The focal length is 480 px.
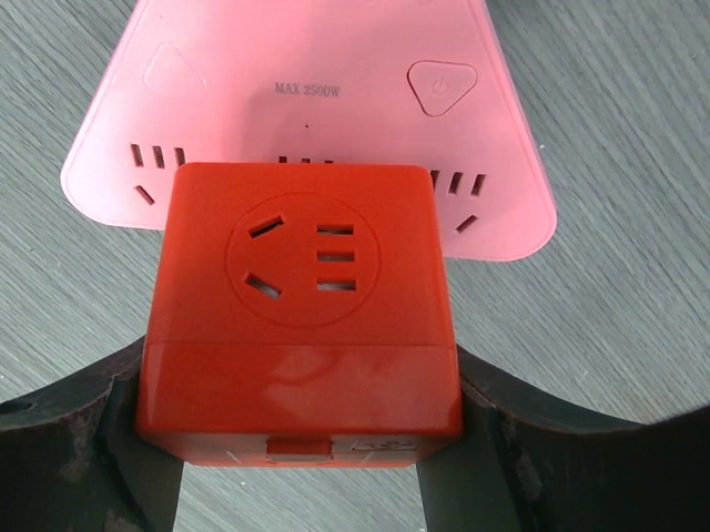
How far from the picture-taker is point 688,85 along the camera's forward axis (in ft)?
0.543

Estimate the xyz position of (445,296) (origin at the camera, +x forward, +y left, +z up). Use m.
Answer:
(0.102, -0.018, -0.006)

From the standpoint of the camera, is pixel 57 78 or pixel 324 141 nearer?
pixel 324 141

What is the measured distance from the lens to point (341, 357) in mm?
92

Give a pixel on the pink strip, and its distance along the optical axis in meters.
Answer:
(305, 100), 0.119 meters

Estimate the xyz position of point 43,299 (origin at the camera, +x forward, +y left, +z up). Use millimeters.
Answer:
(190, 131, -14)

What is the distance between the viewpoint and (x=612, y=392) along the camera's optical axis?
0.212 m

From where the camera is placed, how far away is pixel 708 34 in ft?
0.524

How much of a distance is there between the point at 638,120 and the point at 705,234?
5.2cm

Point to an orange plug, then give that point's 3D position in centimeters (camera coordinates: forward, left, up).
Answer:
[300, 321], at (9.4, 1.1, -1.1)

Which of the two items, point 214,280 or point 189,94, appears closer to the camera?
point 214,280

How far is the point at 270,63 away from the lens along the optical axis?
0.114 meters

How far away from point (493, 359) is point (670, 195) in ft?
0.288

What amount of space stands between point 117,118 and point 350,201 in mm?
68

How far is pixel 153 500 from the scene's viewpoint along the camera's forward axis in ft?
0.323

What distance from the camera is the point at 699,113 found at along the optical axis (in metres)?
0.169

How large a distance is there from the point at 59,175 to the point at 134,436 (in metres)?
0.127

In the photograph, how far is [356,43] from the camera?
113 mm

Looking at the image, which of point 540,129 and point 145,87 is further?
point 540,129
